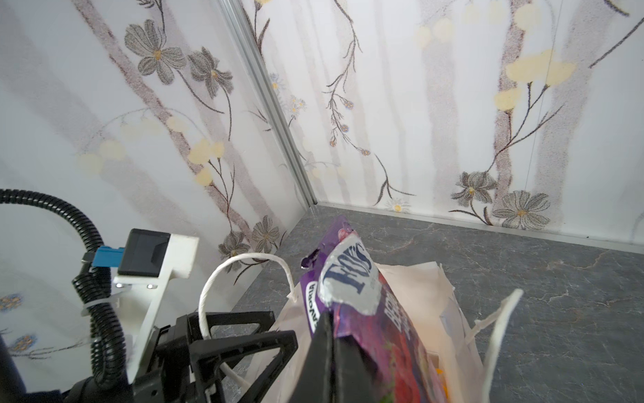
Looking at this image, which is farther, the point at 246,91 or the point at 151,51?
the point at 246,91

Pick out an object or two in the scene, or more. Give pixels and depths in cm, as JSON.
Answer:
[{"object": "purple packet", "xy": [354, 279], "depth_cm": 9.4}]

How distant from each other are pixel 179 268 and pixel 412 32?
49.9 cm

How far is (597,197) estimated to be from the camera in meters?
0.42

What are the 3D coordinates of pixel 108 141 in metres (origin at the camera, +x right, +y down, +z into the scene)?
(-0.367, -0.098, 0.421)

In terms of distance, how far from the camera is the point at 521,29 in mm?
345

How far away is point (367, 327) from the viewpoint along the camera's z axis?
0.08 meters

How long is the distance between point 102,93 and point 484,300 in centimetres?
75.2

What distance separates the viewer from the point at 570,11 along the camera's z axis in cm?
30.9

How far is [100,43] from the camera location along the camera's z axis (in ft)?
1.30

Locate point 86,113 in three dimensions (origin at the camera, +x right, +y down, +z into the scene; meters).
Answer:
(-0.380, -0.134, 0.395)

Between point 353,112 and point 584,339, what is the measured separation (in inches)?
22.31

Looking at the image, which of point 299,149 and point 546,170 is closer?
point 546,170

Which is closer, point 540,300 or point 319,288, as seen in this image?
point 319,288

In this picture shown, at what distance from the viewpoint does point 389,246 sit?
589mm

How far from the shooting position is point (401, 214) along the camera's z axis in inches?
26.11

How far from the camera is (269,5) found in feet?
1.69

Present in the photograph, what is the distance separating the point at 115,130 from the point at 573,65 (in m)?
0.77
